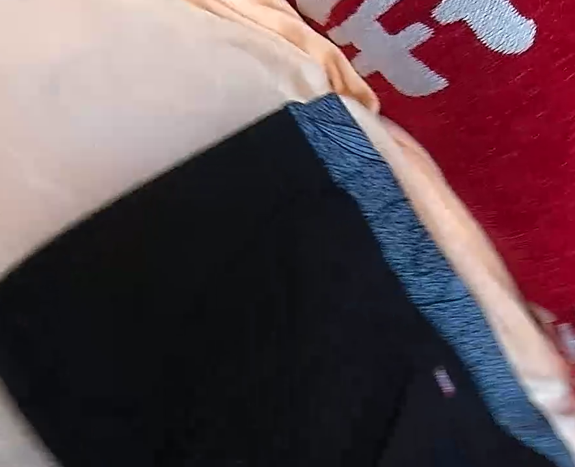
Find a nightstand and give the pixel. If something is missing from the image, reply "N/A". N/A
Where in the image do you see the grey-blue patterned waistband, and how far from the camera (in mm)? If something is missing from the image, reply "N/A". (404, 241), 182 mm
How far off is point (87, 49) from whoever took this picture? In mm, please. Leave out the unit. 180
